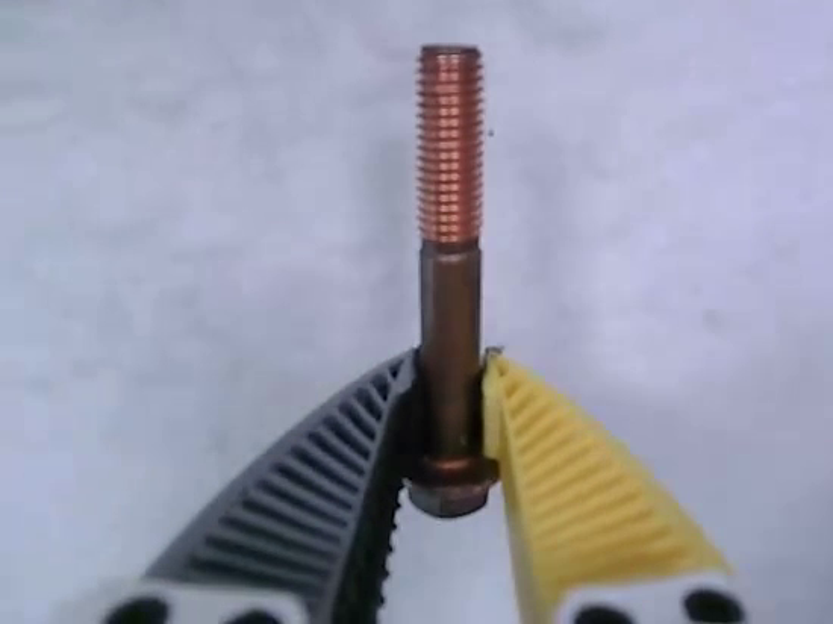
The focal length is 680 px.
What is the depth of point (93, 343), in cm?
17.0
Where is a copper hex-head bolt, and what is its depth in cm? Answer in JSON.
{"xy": [452, 476], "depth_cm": 12.0}
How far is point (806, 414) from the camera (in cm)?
16.6
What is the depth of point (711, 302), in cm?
15.6
